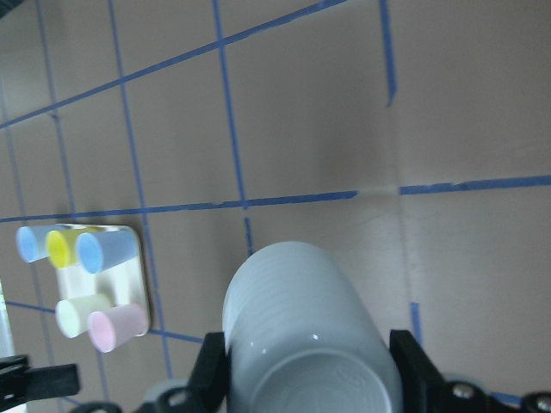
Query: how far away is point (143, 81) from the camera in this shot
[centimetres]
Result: I'd estimate 69.2 cm.
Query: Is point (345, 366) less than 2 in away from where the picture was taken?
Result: no
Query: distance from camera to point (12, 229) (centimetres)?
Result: 105.4 cm.
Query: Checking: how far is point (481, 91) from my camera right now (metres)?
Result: 0.411 m from the camera.
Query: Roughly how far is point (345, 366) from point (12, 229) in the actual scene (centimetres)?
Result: I'd say 117.7 cm.
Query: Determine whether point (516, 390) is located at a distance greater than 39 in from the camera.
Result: no
